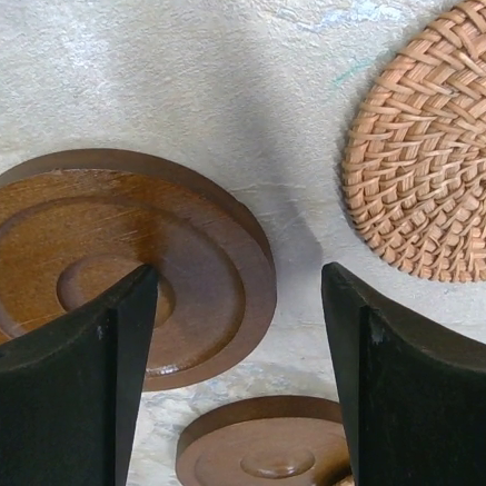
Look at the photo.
How far forward must the end effector still travel before its fingertips come level with the woven coaster near column 468, row 158? Answer: Approx. 1.2 centimetres
Verify: TCP axis passes within 4 centimetres of the woven coaster near column 468, row 158. Answer: No
Are my fingertips within 2.4 centimetres of the smooth brown coaster near column 70, row 219? Answer: No
